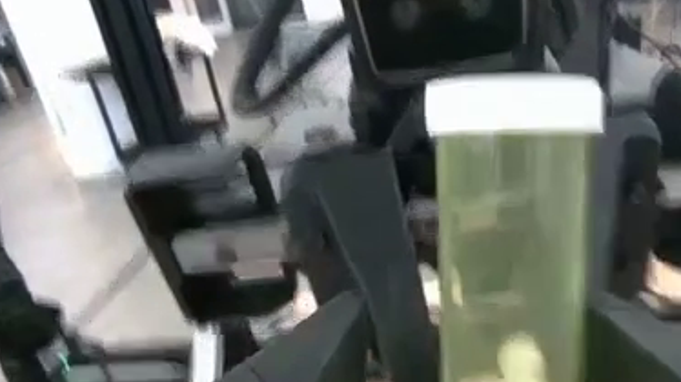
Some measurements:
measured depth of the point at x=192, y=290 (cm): 19.1
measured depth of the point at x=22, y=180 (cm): 386.9
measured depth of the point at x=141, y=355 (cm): 65.4
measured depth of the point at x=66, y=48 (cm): 347.2
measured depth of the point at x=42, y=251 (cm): 289.1
